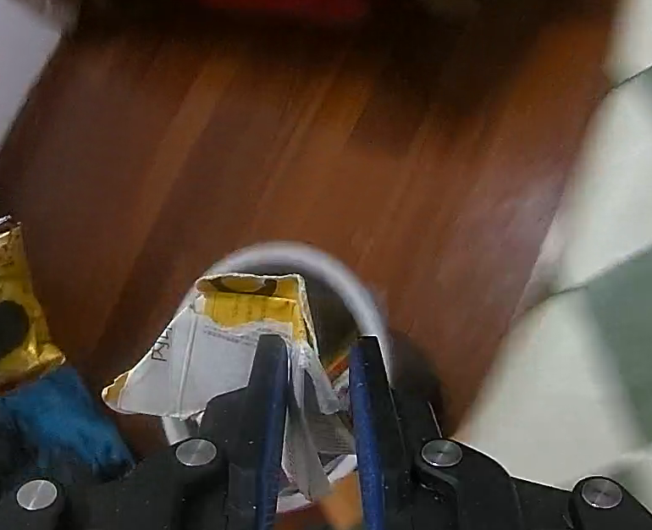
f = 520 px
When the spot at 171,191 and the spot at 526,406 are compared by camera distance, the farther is the spot at 171,191.
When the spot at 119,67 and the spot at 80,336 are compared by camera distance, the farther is the spot at 119,67.
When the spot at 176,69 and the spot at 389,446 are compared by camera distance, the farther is the spot at 176,69.
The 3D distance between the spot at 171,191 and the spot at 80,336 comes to 0.38 m.
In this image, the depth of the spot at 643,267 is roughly 0.18 m.
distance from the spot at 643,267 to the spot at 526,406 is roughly 0.07 m
